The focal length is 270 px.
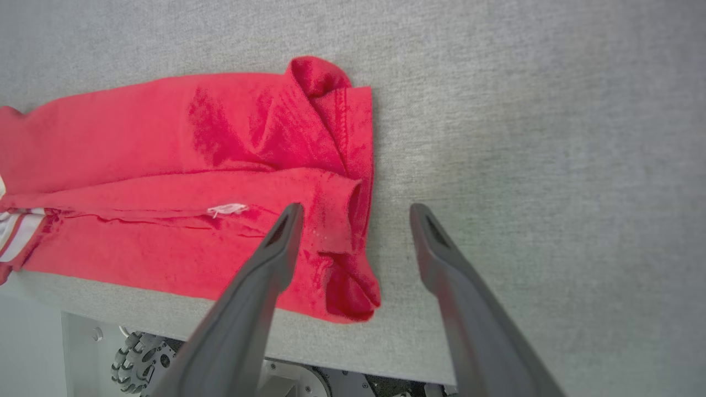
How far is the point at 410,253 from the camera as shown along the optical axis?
5.53 inches

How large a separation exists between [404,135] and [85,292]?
0.331 metres

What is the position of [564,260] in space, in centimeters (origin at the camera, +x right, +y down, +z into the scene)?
(9.8, 3.0, 12.1)

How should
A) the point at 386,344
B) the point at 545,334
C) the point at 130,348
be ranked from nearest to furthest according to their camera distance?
the point at 545,334 → the point at 386,344 → the point at 130,348

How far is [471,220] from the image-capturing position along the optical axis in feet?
0.427

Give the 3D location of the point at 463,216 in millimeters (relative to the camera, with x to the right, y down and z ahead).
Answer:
(55, 10, 131)

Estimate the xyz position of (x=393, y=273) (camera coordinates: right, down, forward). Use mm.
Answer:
(22, 42, 144)

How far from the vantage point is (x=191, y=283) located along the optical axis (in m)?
0.183

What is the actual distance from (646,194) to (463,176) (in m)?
0.076

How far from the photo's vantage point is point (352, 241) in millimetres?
139

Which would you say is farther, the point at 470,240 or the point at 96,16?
the point at 96,16

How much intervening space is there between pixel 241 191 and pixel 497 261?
5.34 inches

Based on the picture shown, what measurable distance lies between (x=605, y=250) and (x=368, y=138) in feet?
0.391

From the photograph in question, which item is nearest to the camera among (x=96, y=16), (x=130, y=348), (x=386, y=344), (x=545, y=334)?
(x=545, y=334)

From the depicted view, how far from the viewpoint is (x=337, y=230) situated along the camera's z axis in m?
0.131

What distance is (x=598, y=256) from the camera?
0.384 ft

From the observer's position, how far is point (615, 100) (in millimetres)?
109

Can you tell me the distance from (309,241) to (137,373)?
2.014 ft

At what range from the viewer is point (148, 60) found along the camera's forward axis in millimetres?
179

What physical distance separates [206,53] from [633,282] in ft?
0.839

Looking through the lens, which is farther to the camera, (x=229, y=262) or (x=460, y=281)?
(x=229, y=262)

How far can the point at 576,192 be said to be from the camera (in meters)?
0.117

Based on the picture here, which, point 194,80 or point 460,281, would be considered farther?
point 194,80
